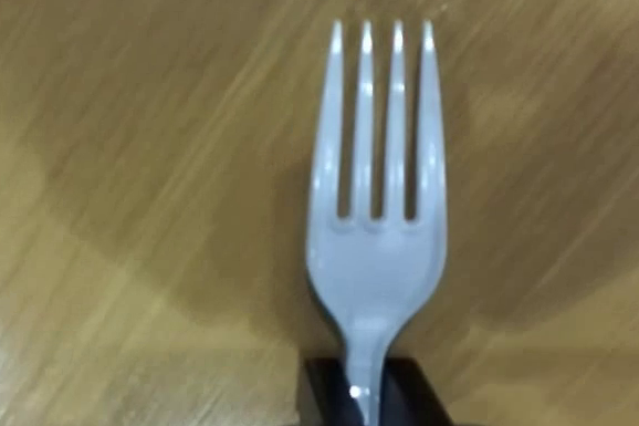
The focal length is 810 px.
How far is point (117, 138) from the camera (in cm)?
16.5
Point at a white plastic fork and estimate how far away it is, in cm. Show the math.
Position in the image: (377, 261)
Opposite edges: (307, 234), (446, 234)
Span in pixels = 446 − 307 = 139 px
Physical span ≈ 2.7 cm
Depth = focal length × physical span ÷ span in pixels = 810 × 2.7 ÷ 139 = 15.7 cm
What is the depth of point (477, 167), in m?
0.17
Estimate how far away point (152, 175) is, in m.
0.17
